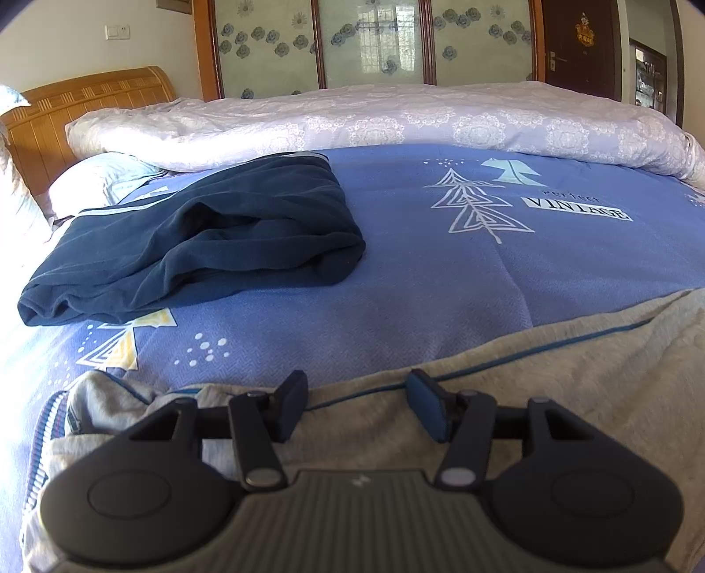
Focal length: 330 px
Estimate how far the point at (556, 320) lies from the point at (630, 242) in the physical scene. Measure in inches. 7.7 inches
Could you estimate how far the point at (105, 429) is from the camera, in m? 0.115 metres
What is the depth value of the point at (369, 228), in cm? 29.4 centimetres
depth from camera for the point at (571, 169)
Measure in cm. 46.2 centimetres
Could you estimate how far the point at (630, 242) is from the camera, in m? 0.258 metres
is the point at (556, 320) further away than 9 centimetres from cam yep
